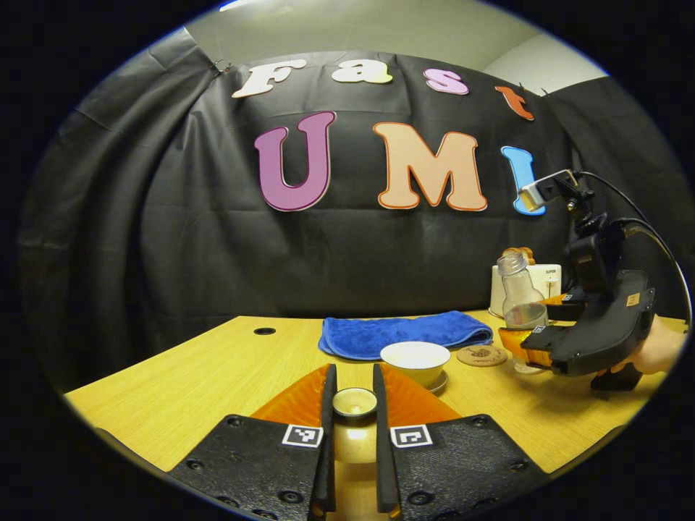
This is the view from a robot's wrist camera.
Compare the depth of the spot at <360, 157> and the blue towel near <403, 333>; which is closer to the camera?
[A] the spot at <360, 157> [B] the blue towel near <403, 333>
[B] the blue towel near <403, 333>
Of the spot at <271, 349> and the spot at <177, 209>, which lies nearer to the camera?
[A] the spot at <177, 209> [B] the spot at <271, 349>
[B] the spot at <271, 349>
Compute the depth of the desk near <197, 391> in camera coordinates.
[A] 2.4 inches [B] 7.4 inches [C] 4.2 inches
[B] 7.4 inches
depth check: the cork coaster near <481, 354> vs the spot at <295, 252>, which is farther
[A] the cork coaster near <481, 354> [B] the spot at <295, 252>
[B] the spot at <295, 252>
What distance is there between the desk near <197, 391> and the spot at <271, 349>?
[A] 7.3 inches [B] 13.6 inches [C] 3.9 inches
[A] 7.3 inches
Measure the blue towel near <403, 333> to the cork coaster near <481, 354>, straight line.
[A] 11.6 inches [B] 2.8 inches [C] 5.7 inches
[C] 5.7 inches
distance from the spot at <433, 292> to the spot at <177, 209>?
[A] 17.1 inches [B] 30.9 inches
[B] 30.9 inches
